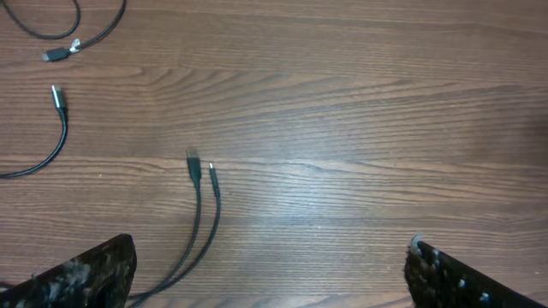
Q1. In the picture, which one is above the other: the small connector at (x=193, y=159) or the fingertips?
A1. The small connector at (x=193, y=159).

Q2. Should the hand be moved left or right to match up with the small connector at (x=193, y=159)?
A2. Left.

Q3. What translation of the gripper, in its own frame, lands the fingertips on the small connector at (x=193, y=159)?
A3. Left 4.0 inches, down 3.4 inches and forward 9.3 inches.

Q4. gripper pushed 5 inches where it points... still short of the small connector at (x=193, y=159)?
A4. Yes.

